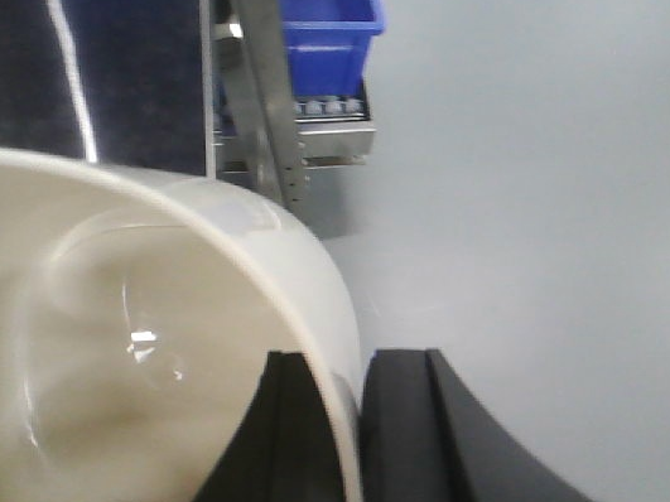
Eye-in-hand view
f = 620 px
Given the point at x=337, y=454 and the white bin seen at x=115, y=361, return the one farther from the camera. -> The white bin seen at x=115, y=361
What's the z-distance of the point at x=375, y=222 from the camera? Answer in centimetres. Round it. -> Around 132 cm
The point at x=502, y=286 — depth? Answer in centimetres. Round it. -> Around 124 cm
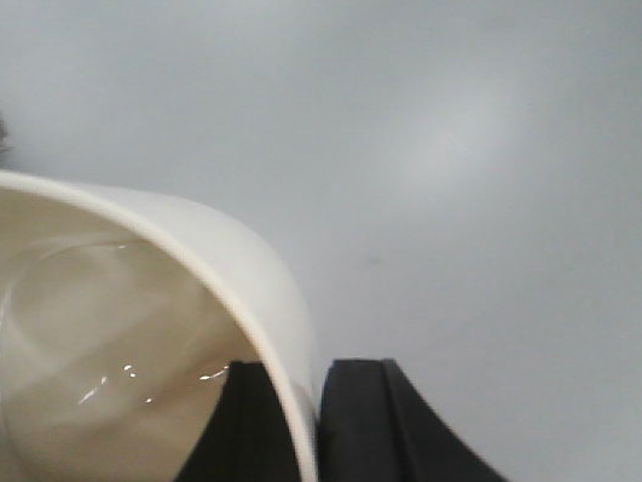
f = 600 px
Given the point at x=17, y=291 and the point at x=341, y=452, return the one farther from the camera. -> The point at x=17, y=291
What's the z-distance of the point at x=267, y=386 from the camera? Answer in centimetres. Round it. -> Around 10 cm
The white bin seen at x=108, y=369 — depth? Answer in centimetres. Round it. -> Around 18 cm
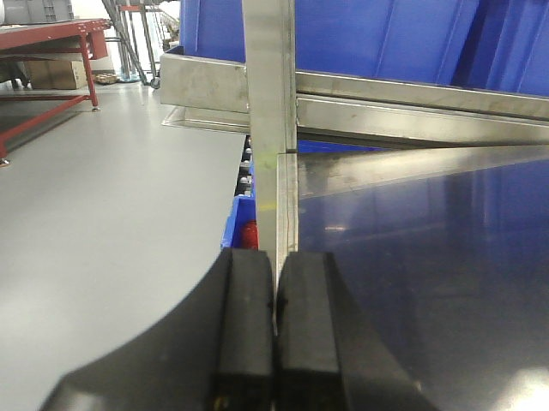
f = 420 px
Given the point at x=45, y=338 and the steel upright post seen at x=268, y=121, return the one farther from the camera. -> The point at x=45, y=338
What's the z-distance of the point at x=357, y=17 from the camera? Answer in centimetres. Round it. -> Around 64 cm
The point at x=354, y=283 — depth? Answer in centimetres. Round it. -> Around 33 cm
